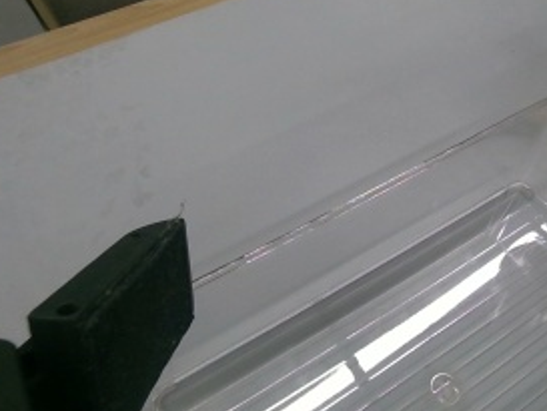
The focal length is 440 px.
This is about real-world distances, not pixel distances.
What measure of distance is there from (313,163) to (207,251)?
92 mm

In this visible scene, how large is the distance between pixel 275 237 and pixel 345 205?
0.160 ft

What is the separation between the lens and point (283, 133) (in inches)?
12.46

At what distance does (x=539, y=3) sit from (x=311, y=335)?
0.37 meters

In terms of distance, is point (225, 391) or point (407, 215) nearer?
point (225, 391)

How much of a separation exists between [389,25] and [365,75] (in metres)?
0.07

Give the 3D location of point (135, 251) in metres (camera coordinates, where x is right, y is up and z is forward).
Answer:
(-0.025, -0.009, 0.084)

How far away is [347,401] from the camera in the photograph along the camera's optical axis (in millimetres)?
207

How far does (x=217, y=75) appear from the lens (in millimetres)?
361

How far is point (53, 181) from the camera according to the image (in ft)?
1.03

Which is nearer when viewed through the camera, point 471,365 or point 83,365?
point 83,365

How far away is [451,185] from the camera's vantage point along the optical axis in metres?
0.27

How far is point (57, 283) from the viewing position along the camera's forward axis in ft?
0.88

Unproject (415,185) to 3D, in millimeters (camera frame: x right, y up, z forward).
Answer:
(93, 13, 275)

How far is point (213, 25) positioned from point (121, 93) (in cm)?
10.7

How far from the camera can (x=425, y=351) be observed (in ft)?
0.70

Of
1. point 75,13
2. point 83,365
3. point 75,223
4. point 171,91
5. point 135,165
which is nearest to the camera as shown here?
point 83,365

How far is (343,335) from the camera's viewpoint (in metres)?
0.23

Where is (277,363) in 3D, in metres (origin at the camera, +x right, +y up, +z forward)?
(0.003, -0.081, 0.223)

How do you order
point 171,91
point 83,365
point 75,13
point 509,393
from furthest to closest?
point 75,13
point 171,91
point 509,393
point 83,365

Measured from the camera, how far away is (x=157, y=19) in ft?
1.45

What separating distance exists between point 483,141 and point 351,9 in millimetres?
189
